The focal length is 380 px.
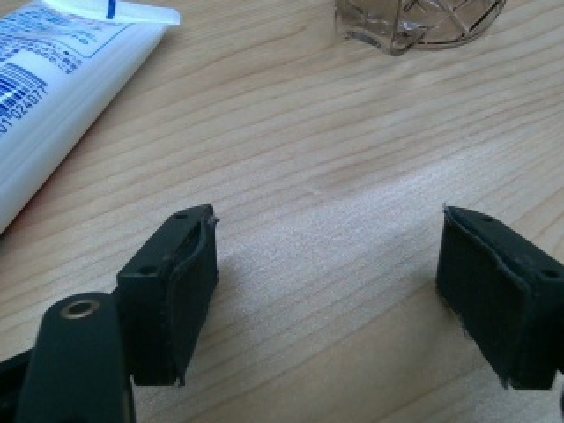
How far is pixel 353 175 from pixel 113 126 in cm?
8.6

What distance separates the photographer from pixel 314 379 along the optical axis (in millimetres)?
94

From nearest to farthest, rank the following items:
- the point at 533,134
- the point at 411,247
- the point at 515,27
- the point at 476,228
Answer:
1. the point at 476,228
2. the point at 411,247
3. the point at 533,134
4. the point at 515,27

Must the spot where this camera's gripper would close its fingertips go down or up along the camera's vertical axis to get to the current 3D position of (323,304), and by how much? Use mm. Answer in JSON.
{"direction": "down", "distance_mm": 17}

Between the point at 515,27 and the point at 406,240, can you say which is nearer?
the point at 406,240

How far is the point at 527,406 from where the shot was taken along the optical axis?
89 millimetres

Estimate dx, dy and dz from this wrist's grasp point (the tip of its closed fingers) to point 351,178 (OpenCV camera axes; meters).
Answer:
(0.010, -0.018, 0.010)

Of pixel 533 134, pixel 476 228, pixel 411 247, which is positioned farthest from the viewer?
pixel 533 134

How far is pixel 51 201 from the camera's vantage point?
0.397 ft

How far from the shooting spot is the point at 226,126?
0.14 m

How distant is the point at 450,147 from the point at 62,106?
12.5cm

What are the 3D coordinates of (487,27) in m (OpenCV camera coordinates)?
(0.086, -0.077, 0.158)

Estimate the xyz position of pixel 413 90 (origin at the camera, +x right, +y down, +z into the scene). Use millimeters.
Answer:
(50, -46, 143)

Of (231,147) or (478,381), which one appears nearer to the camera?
(478,381)

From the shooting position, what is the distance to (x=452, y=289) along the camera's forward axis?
87 mm

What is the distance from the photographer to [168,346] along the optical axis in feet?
0.23

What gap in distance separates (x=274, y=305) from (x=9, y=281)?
75 millimetres

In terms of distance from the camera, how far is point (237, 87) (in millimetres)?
146

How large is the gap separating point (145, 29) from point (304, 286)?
0.11m

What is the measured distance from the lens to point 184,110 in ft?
0.46

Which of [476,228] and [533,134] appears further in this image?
[533,134]

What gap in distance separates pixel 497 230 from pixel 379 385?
1.83 inches

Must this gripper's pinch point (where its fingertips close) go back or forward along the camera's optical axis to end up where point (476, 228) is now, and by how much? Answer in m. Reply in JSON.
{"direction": "back", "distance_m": 0.035}

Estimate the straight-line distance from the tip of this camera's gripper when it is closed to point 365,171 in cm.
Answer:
2.8

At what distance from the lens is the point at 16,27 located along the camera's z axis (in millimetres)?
129

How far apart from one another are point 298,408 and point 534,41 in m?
0.17

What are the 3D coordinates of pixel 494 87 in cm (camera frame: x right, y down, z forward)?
(8.1, -4.8, 14.4)
